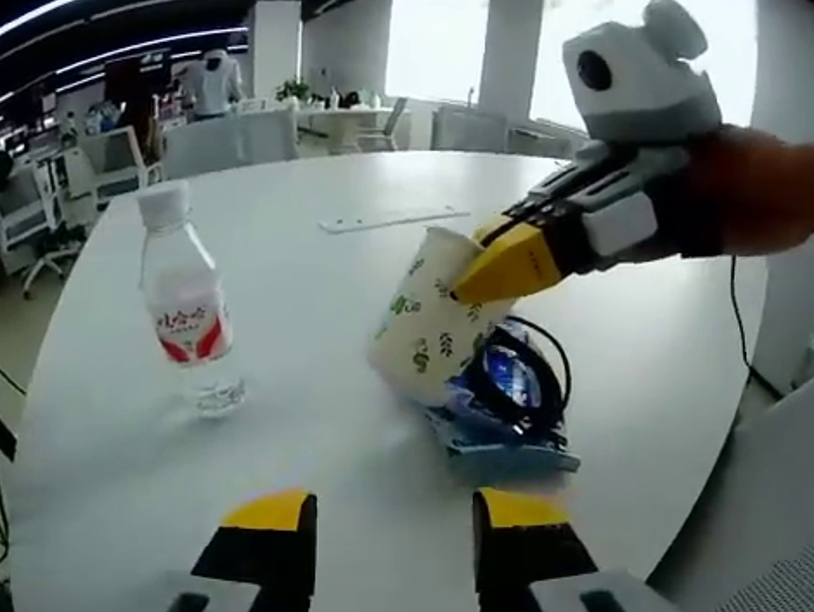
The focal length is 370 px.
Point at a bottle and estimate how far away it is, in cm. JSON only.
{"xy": [182, 286], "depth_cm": 18.7}
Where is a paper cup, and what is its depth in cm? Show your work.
Location: (428, 337)
Edge pixels: (395, 293), (483, 341)
Size in pixels = √((483 − 395)² + (341 − 293)²) = 100 px
Physical size ≈ 5.0 cm
Distance from the camera = focal length × physical size / size in pixels = 370 × 5.0 / 100 = 18.5 cm
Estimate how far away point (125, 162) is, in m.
1.62
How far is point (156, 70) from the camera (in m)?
1.96
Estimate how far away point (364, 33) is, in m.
3.93
